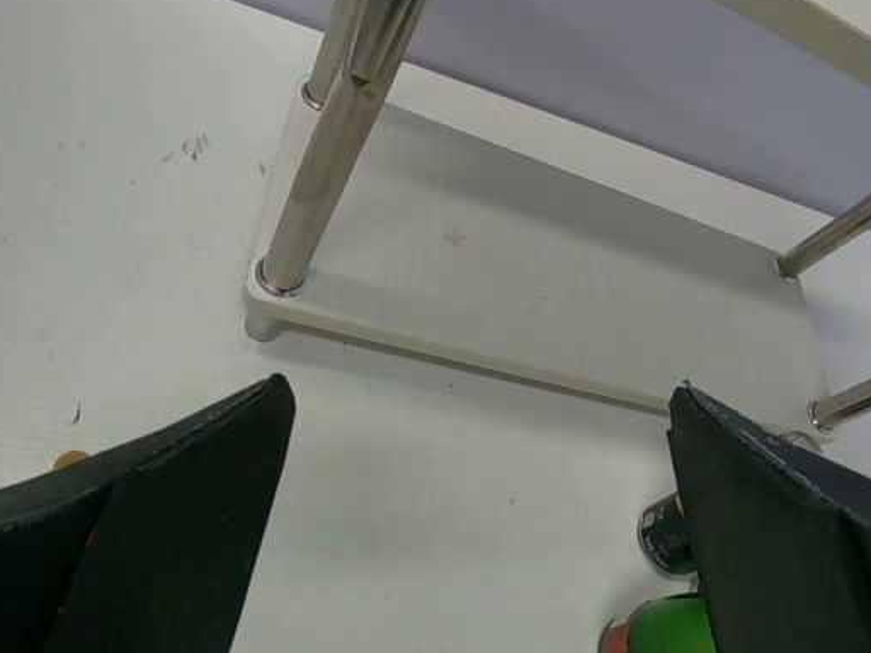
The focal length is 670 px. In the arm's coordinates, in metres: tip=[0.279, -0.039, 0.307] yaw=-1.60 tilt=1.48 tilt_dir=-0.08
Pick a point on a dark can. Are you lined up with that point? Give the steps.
Dark can: at (664, 531)
Spot straight below the gripper: (254, 607)
Offset right in the picture ~ 0.269 m
Offset up in the picture ~ 0.072 m
Picture right, in the arm's axes = (cos(yaw), sin(yaw)) = (cos(-1.60), sin(-1.60)) = (-0.029, -1.000)
Picture up, in the arm's axes = (-sin(yaw), cos(yaw)) = (1.000, -0.029)
Move = offset right * picture right + offset up * picture up = 0.269 * (-0.029, -1.000) + 0.072 * (1.000, -0.029) = (0.064, -0.271) m
Goal = tip + move = (0.279, -0.039) + (0.064, -0.271) = (0.343, -0.310) m
Distance to move = sqrt(0.064**2 + (-0.271)**2) = 0.278 m
Lined up (within 0.02 m)? 0.278 >= 0.02, so no
